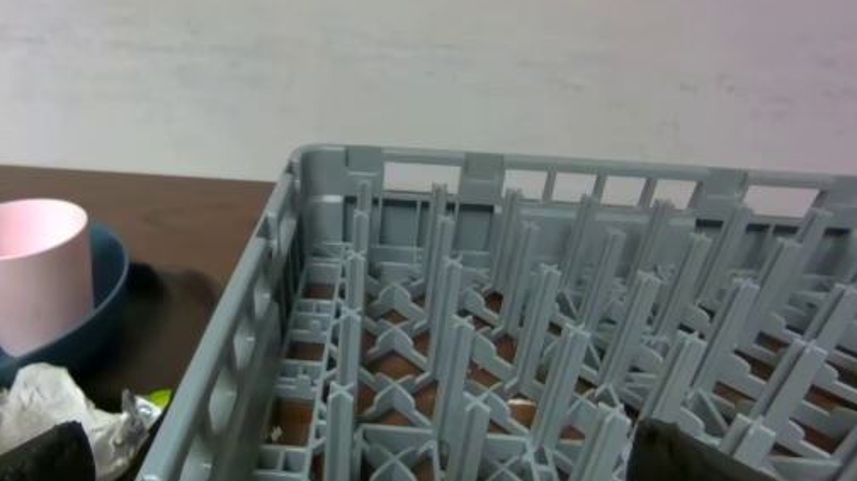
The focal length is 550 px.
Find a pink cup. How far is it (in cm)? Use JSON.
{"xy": [34, 311], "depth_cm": 31.4}
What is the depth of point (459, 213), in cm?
42.9
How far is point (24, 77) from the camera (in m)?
0.574
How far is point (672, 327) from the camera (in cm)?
36.9
